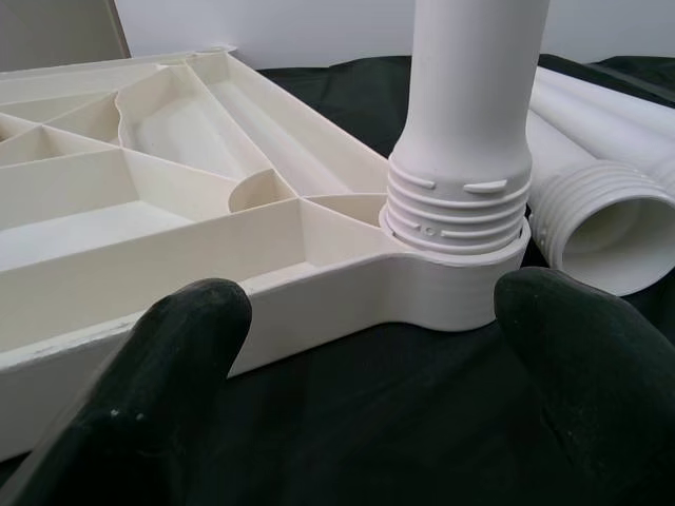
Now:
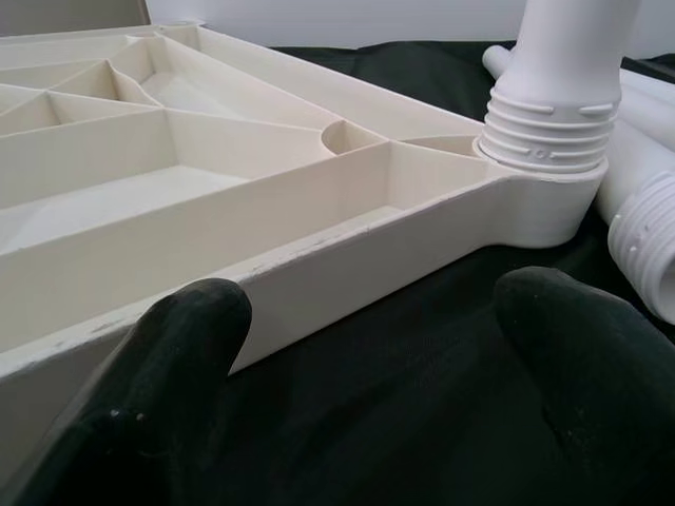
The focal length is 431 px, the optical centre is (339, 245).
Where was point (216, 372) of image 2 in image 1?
on the gripper
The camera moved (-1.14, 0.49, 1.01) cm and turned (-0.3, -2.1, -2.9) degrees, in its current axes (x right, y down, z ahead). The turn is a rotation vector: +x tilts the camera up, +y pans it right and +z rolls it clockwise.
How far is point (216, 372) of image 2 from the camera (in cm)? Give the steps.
Same point in image 1: it moves with the camera, so can't triangulate
Estimated depth ~ 7.8 cm
